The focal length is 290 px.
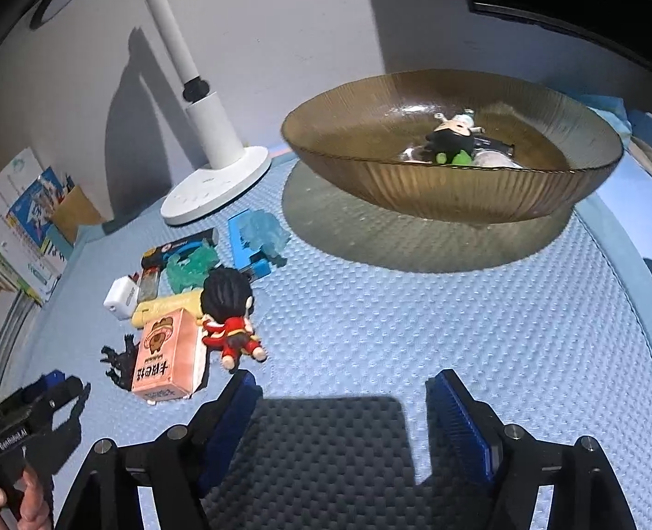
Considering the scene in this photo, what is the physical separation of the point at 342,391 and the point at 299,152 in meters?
0.131

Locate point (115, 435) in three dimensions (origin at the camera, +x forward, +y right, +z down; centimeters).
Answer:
(13.5, -15.4, 11.4)

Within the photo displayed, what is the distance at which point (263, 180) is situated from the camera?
1.006 feet

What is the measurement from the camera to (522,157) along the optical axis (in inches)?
8.39

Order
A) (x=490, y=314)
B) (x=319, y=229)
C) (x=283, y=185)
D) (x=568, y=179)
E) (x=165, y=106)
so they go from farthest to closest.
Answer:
(x=165, y=106) → (x=283, y=185) → (x=319, y=229) → (x=490, y=314) → (x=568, y=179)

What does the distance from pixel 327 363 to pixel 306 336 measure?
0.021 meters

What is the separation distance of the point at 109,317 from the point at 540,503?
0.359 metres

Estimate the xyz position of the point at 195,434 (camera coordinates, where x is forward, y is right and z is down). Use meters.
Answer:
(0.067, -0.040, 0.048)

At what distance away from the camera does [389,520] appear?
0.077 meters

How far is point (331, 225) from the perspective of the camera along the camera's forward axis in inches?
8.44

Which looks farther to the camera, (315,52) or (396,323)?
(315,52)

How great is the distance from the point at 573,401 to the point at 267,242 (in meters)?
0.199

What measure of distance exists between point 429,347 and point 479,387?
3.2 cm

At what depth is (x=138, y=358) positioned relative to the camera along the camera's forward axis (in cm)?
15.3

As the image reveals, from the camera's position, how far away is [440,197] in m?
0.121

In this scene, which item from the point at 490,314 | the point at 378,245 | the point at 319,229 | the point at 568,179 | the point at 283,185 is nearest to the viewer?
the point at 568,179

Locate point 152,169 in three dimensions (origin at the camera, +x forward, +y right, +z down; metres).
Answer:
(0.428, -0.312, -0.179)

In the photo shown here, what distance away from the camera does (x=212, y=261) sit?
8.61 inches

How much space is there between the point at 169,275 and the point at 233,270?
8.1 centimetres

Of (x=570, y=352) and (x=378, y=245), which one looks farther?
(x=378, y=245)

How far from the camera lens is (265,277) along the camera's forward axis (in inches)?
7.72

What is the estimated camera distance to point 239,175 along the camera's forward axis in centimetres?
30.1

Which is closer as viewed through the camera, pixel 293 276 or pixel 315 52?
pixel 293 276
